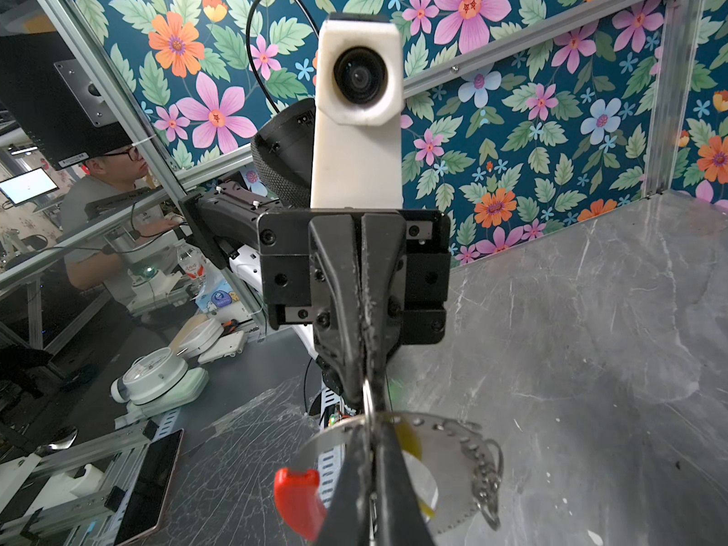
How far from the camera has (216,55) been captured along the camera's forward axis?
545 mm

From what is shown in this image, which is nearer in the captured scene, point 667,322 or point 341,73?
point 341,73

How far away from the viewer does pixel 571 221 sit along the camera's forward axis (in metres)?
0.772

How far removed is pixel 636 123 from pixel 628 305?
43.3 cm

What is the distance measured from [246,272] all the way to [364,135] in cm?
37.8

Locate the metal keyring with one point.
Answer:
(424,417)

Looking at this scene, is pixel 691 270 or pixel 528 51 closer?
pixel 691 270

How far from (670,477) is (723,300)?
0.966ft

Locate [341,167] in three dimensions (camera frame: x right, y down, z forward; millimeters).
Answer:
(-10, -49, 152)

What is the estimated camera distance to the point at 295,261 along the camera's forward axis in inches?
6.18

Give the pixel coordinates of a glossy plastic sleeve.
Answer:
(295, 496)

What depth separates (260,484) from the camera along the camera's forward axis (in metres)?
0.493

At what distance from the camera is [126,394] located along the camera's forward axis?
2.176 ft

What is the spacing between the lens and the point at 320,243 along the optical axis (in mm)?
129

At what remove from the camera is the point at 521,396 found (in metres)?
0.452

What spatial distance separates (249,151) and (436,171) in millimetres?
398

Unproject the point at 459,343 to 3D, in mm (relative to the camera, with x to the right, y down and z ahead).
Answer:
(177, 121, 564)

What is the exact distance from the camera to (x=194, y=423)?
2.093 ft

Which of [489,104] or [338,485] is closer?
[338,485]
